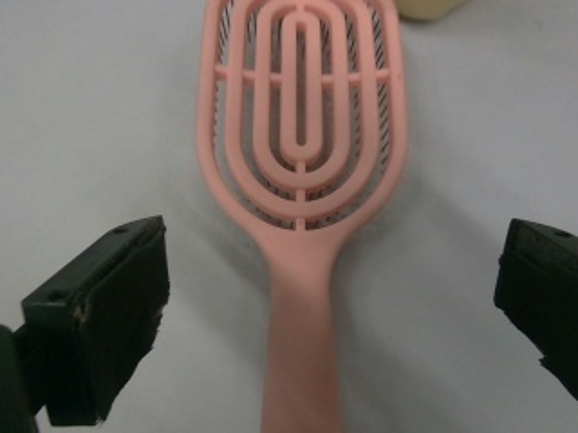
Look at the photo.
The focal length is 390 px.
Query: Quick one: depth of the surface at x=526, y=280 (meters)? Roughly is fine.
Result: It's about 0.08 m away.
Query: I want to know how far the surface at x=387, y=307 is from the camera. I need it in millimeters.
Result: It's about 153 mm away.
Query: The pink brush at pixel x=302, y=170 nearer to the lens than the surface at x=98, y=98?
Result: Yes.
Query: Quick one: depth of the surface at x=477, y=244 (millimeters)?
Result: About 160 mm.
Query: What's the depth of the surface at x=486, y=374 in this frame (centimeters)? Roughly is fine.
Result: The surface at x=486, y=374 sits about 15 cm away.
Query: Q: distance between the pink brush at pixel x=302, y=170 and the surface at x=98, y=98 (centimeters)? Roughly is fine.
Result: Looks like 10 cm.
